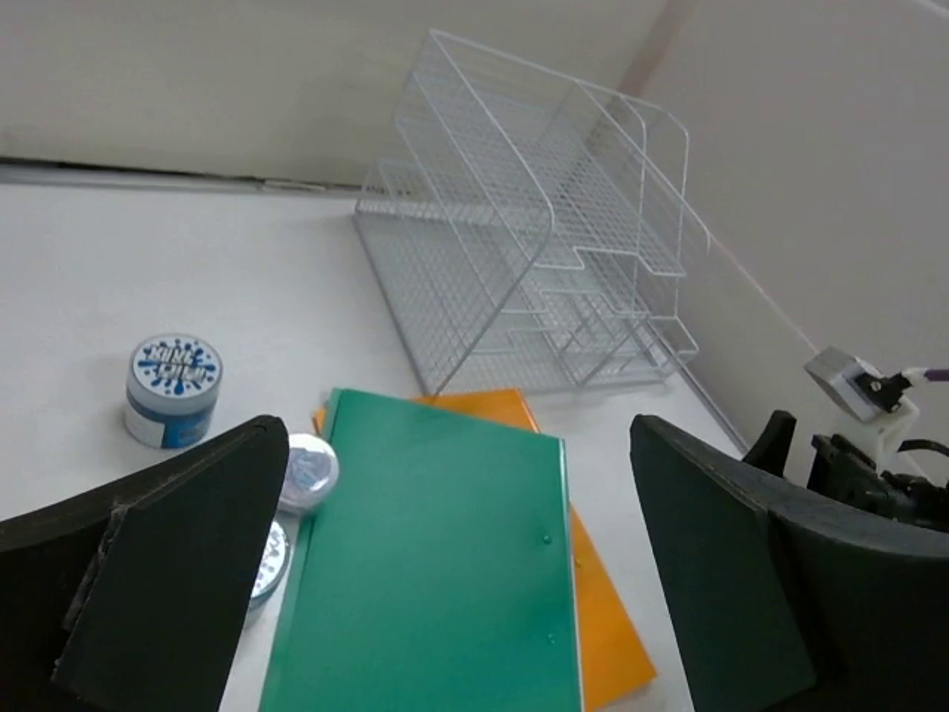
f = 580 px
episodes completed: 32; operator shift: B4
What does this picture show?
It shows a white surface with a green folder-like item on top of an orange one, a few small round containers and a white wire rack, seen between two dark gripper fingers.
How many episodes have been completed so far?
32 episodes have been completed.
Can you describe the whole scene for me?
Two dark gripper fingers reach in from the lower left and lower right over a white surface, where a flat green item lies on top of an orange one. Small round containers sit to the left, and a white wire rack stands behind them near a pale wall. At the right edge there is some black and silver equipment with a purple cable.
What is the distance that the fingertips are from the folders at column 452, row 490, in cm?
Roughly 40.0 centimeters.
